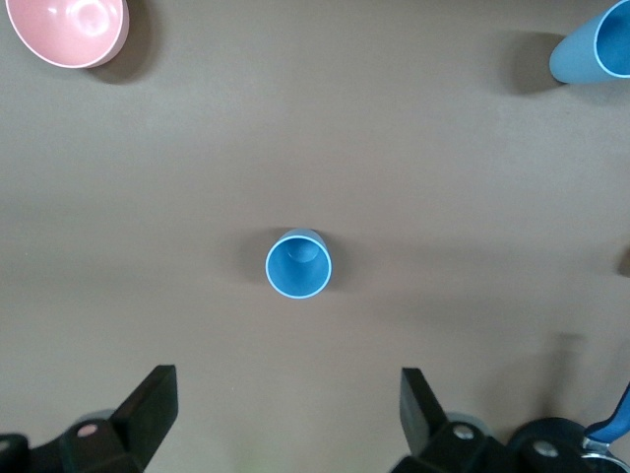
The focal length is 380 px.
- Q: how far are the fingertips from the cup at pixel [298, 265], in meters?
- 0.379 metres
